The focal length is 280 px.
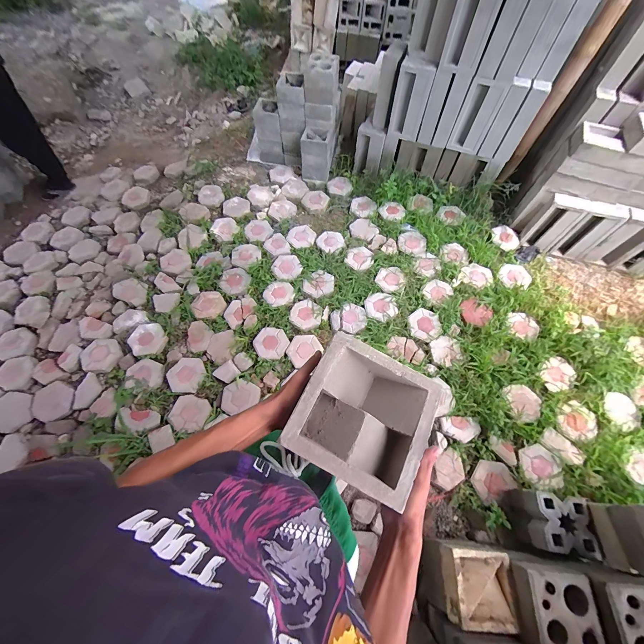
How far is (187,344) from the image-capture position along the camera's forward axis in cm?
162.0

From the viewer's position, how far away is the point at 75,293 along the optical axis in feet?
5.46

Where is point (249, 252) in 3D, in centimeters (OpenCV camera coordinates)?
(-48.8, -46.9, 190.0)

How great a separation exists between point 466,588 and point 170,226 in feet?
7.60

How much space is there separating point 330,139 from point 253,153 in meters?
0.68

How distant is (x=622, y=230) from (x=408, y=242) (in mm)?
1170

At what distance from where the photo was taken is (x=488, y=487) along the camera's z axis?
4.295ft

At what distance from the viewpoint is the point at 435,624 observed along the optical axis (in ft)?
3.45

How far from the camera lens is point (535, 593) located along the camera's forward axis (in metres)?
0.86

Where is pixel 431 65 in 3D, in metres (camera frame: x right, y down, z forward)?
(0.596, -1.402, 1.531)

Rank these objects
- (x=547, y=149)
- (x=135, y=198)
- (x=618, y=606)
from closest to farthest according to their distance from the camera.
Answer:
(x=618, y=606) < (x=547, y=149) < (x=135, y=198)

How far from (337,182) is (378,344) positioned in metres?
1.35

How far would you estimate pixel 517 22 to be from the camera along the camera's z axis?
129.7 centimetres

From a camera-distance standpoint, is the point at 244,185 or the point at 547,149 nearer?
the point at 547,149

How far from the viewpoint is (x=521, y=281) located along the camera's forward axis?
1753mm

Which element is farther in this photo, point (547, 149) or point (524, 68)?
point (547, 149)

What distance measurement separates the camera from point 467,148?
1.78 metres

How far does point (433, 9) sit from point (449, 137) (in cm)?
59.2

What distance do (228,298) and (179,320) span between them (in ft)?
1.00

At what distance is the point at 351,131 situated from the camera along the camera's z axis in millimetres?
2347

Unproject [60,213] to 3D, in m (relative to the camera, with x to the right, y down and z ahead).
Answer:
(-1.794, -0.741, 1.922)

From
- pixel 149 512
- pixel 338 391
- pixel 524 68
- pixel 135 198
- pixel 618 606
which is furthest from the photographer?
pixel 135 198

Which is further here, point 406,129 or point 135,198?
point 135,198
